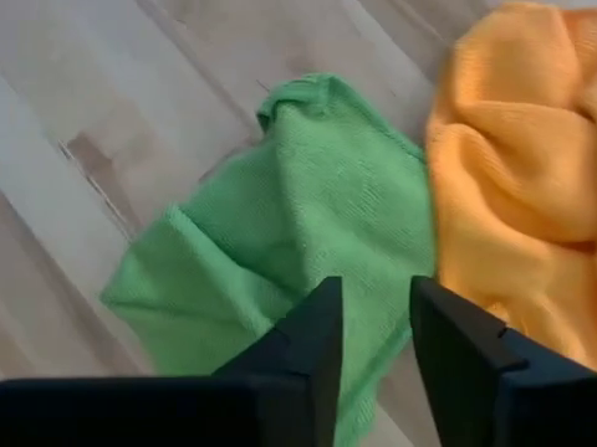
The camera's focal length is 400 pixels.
Question: If a curtain were drawn across the photo starting from the right edge, would the orange towel near (x=580, y=128) be hidden before the centre is?
(a) yes
(b) no
Answer: (a)

Question: To set a sponge in the opposite half of the image from the part of the orange towel near (x=580, y=128), should the robot put it in the left or right half?
(a) left
(b) right
Answer: (a)

